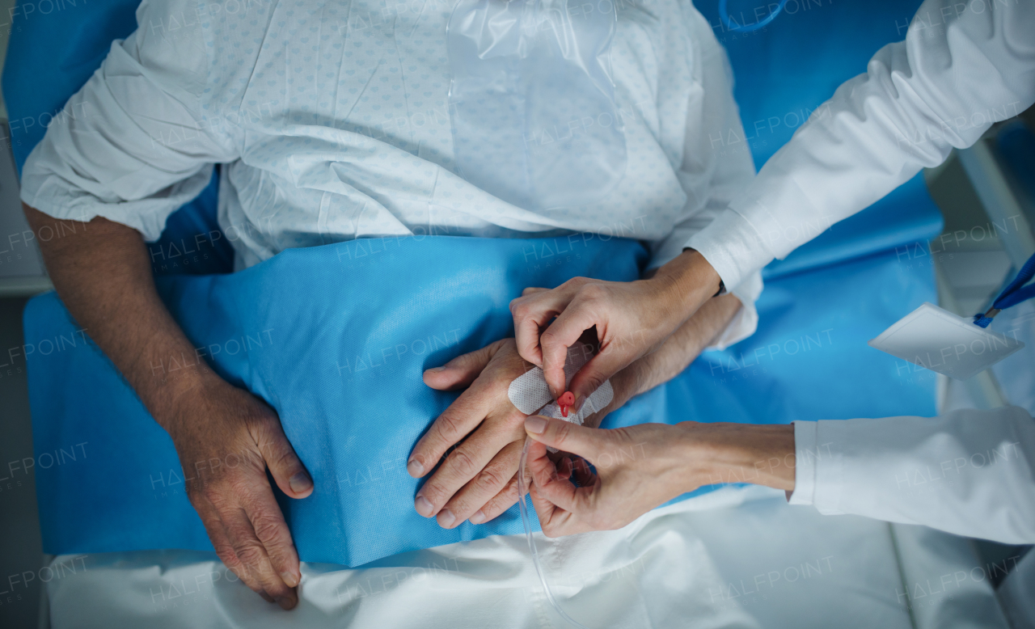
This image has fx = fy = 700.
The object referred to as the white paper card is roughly 105 mm long.
